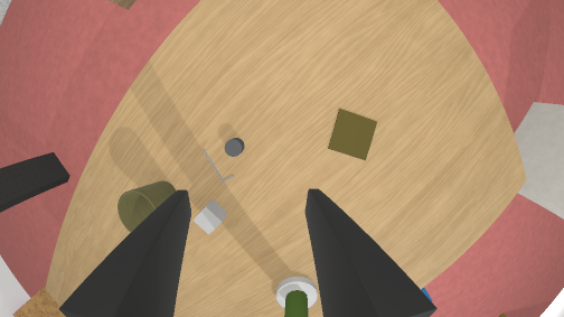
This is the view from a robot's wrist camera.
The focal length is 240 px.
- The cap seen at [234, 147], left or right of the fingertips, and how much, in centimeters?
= left: 2.4
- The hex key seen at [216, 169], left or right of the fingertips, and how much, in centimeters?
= left: 5.8
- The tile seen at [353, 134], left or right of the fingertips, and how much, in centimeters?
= right: 17.2
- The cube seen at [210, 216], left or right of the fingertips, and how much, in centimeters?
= left: 6.7
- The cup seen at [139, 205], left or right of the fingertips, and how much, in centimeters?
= left: 21.1
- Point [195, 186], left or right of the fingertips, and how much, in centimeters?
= left: 10.2
